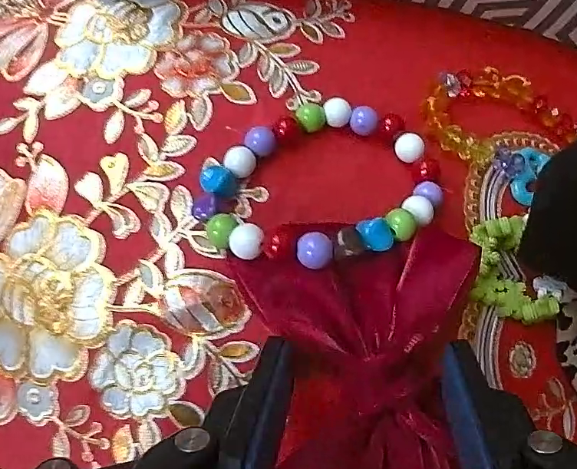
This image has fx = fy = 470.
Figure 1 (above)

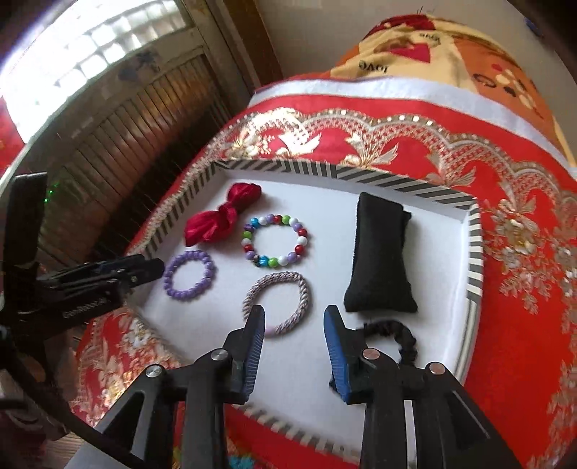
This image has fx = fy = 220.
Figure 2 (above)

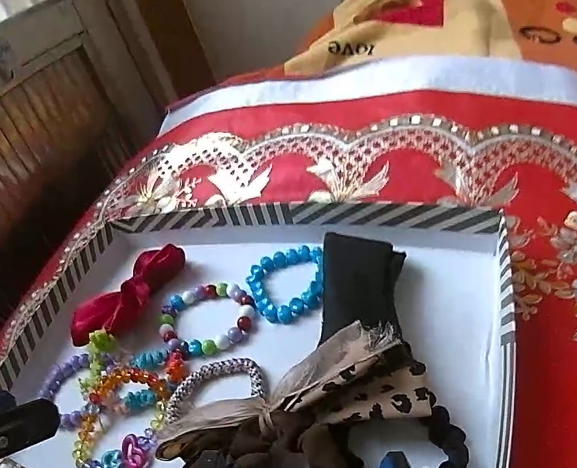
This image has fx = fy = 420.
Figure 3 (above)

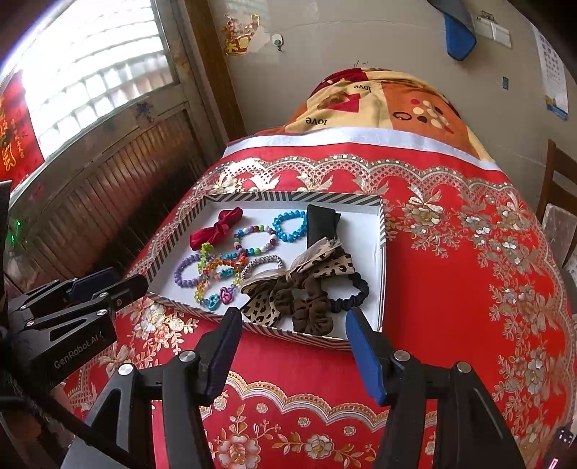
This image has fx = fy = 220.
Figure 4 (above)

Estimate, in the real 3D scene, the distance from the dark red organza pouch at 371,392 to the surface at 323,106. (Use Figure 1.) Looks like 89 mm.
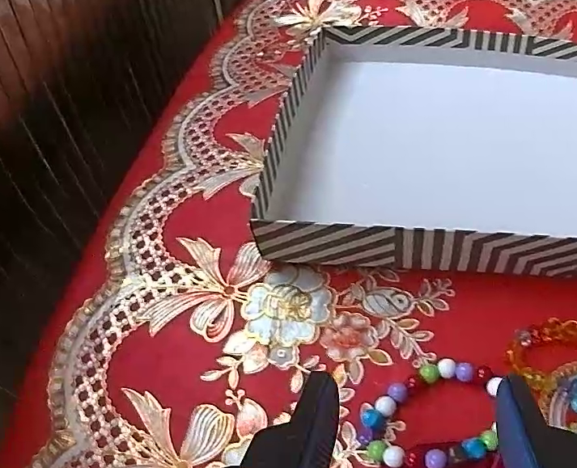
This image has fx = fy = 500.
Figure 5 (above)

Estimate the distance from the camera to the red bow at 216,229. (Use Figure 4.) Estimated at 339 mm.
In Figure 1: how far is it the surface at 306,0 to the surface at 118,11 Somewhere around 74 mm.
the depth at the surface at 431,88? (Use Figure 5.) That's 377 mm.
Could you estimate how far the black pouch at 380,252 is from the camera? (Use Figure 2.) It's roughly 155 mm from the lens.
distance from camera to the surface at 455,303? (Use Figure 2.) Close to 143 mm.
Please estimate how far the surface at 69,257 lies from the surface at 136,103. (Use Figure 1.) It's about 56 mm.
